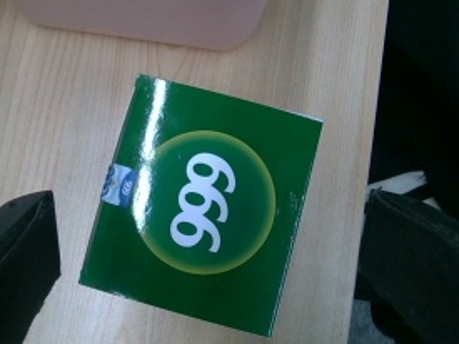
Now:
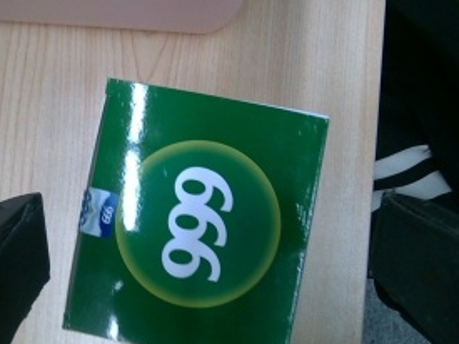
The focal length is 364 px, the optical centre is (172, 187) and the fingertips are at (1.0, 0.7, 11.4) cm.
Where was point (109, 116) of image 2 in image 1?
[136, 104]
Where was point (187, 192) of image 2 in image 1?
[196, 174]
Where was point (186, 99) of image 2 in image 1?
[201, 96]
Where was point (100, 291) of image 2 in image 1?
[115, 253]
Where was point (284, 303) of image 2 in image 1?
[274, 276]
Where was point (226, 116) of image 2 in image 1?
[234, 112]
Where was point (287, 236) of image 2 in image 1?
[280, 219]
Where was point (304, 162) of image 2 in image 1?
[299, 157]
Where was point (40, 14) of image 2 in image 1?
[79, 22]
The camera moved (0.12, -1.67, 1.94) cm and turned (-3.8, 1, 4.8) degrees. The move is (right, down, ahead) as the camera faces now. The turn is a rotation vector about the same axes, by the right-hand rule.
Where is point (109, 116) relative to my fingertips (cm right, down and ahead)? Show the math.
Same point in image 1: (136, 104)
Lens distortion: small
With the camera's turn undone = (136, 104) rotated by (3.8, -1, -4.8) degrees = (121, 82)
Disparity in y = 82 - 116 = -34 px
Pixels from centre = 82 - 187 = -105 px
Depth = (focal length * move down - pixels from centre * move ahead) / disparity = (364 * (-1.67) - (-105) * 1.94) / (-34) = (-607.88 - (-203.7)) / (-34) = -404.18 / (-34) = 11.9 cm
Right of the camera = (x - centre x) * depth / focal length = (109 - 172) * 11.9 / 364 = -2.1 cm
Down from the camera = (y - centre y) * depth / focal length = (116 - 187) * 11.9 / 364 = -2.3 cm
From the fingertips = (right, down, depth) - fingertips = (-2.1, -2.3, 11.9) - (1.0, 0.7, 11.4) = (-3.1, -3.0, 0.5) cm
Between the fingers? no
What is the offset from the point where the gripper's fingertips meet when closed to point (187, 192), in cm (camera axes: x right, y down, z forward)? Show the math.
Same point in image 1: (196, 174)
Lens distortion: small
With the camera's turn undone = (196, 174) rotated by (3.8, -1, -4.8) degrees = (188, 148)
Disparity in y = 148 - 192 = -44 px
Pixels from centre = 148 - 187 = -39 px
Depth = (focal length * move down - pixels from centre * move ahead) / disparity = (364 * (-1.67) - (-39) * 1.94) / (-44) = (-607.88 - (-75.66)) / (-44) = -532.22 / (-44) = 12.1 cm
Right of the camera = (x - centre x) * depth / focal length = (187 - 172) * 12.1 / 364 = 0.5 cm
Down from the camera = (y - centre y) * depth / focal length = (192 - 187) * 12.1 / 364 = 0.2 cm
From the fingertips = (right, down, depth) - fingertips = (0.5, 0.2, 12.1) - (1.0, 0.7, 11.4) = (-0.5, -0.5, 0.7) cm
Between the fingers? maybe
